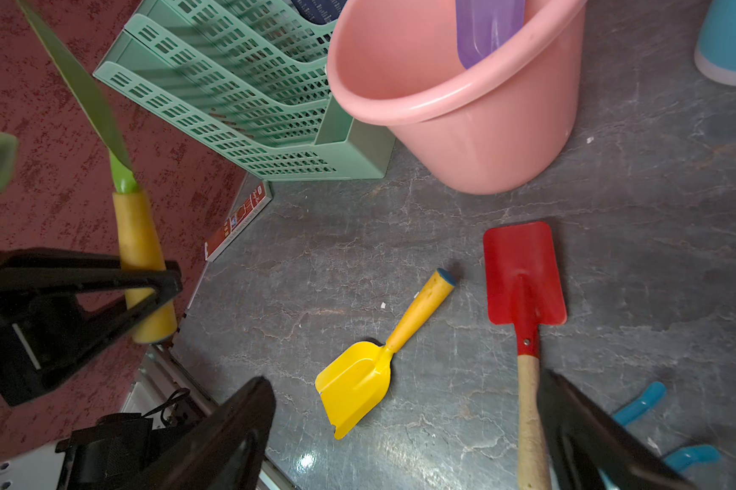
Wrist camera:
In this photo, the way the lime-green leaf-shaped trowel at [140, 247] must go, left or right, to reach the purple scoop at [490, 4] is right.
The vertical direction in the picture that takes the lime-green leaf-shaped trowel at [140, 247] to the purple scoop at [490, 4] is up.
